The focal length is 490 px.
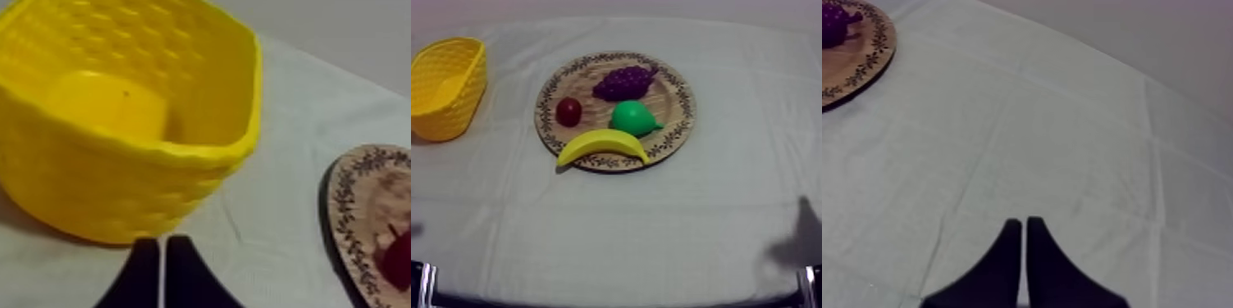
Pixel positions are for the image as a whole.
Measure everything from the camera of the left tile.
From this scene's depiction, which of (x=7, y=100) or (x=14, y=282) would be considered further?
(x=14, y=282)

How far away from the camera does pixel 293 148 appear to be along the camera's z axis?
509 millimetres

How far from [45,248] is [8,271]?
32 mm

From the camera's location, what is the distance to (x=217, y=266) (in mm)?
360

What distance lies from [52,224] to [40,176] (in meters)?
0.05

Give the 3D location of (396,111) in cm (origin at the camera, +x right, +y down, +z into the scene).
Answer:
(27.9, -6.0, 67.7)

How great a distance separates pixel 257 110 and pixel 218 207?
0.12 m

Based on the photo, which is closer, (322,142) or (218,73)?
(218,73)

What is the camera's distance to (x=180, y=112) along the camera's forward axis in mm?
468

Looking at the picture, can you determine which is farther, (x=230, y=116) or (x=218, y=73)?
(x=218, y=73)

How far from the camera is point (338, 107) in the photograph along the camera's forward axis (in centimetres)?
61.6

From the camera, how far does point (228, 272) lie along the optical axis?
36.0 cm

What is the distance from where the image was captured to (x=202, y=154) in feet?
0.87

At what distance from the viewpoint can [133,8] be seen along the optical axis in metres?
0.45

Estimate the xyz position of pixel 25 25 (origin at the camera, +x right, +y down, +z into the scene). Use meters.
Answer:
(-0.137, -0.099, 0.352)

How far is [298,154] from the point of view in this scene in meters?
0.50

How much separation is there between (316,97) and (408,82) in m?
0.23

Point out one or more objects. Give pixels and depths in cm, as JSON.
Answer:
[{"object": "basket", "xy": [105, 138], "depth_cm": 24.9}]
